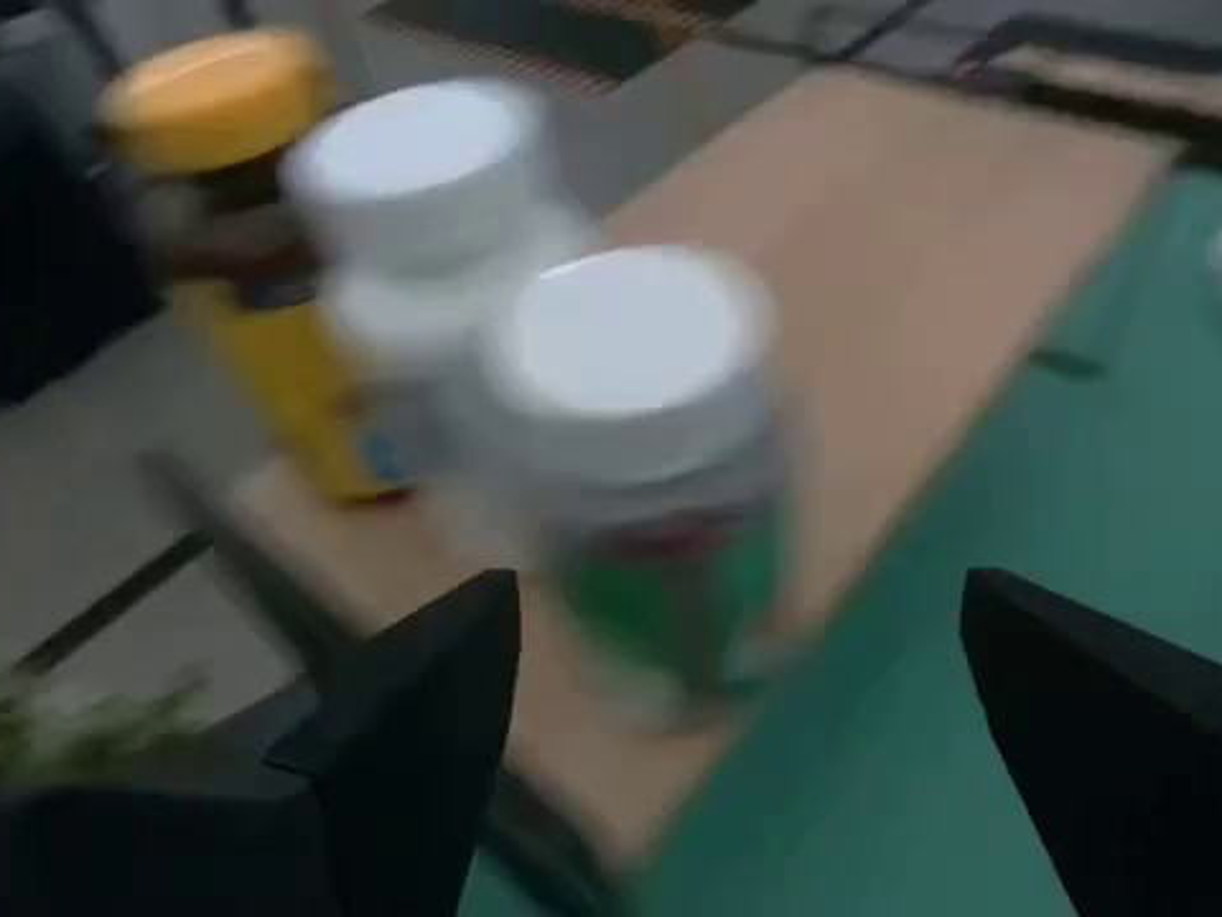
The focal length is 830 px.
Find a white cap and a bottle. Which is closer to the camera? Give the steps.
White cap: pixel (625, 347), depth ≈ 14.8 cm
Bottle: pixel (212, 105), depth ≈ 19.0 cm
Depths: 14.8 < 19.0
Answer: white cap
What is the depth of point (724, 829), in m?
0.340
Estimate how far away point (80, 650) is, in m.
1.443
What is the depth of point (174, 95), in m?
0.194
